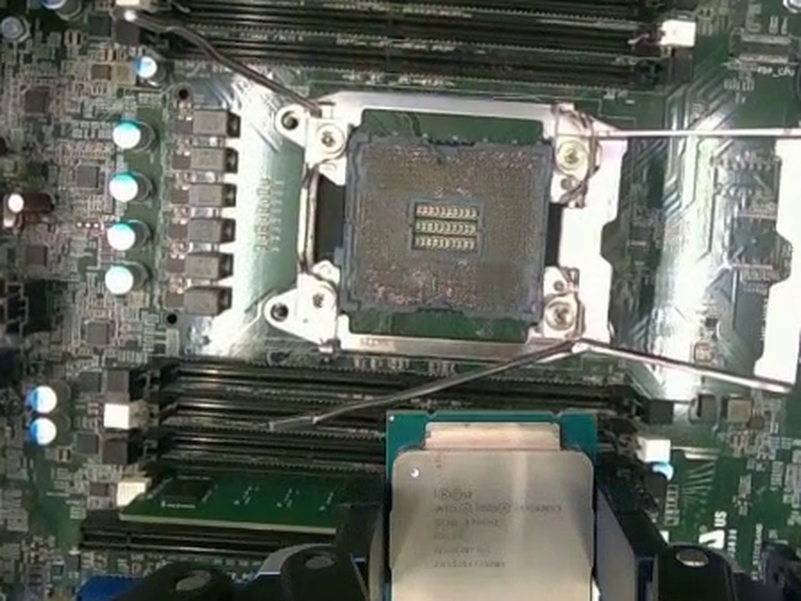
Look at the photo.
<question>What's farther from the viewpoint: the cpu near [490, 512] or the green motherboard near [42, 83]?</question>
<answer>The green motherboard, it's more distant.</answer>
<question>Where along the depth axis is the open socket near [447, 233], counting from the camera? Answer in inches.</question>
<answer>About 8.1 in from the camera.</answer>
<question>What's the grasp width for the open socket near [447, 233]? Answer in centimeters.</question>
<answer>It's about 8.7 cm across.</answer>
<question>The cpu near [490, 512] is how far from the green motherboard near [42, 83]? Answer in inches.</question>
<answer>That's roughly 6.9 in.</answer>
